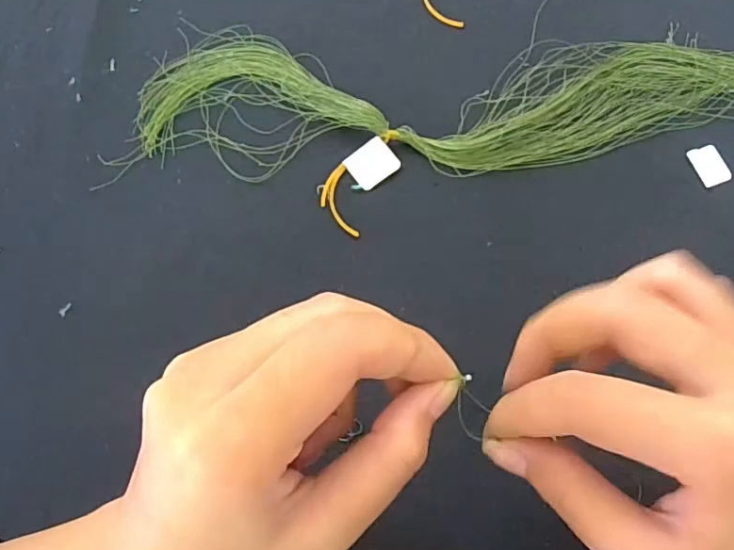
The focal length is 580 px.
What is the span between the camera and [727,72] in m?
0.259

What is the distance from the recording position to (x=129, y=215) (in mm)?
255

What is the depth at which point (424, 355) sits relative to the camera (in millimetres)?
145

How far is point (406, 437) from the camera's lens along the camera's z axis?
0.143 metres

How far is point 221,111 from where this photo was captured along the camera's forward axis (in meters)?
0.271

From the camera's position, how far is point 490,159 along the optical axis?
9.78 inches

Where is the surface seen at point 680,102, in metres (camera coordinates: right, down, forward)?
(0.157, -0.090, 0.254)

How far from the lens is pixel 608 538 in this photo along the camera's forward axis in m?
0.131

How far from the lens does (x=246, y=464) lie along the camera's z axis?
11.5 cm

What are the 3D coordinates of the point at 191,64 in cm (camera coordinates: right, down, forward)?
(-9.7, -11.1, 28.6)

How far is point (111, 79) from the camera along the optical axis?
0.289m

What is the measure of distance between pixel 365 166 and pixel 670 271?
14.4 centimetres

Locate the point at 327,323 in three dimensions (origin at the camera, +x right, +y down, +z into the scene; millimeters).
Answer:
(-9, 11, 132)
